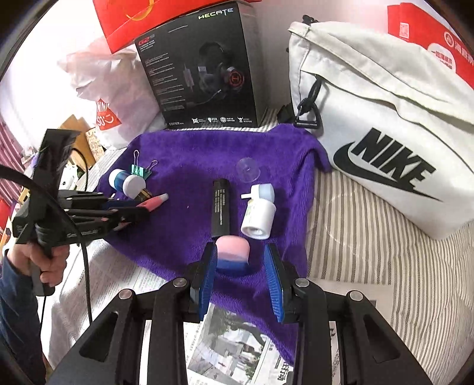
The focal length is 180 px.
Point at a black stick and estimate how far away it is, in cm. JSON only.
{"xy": [220, 207], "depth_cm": 20.0}
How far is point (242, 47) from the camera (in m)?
0.196
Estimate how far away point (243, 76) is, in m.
0.238
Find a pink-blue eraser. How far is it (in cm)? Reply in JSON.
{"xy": [233, 256], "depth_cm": 15.8}
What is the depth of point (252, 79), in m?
0.245
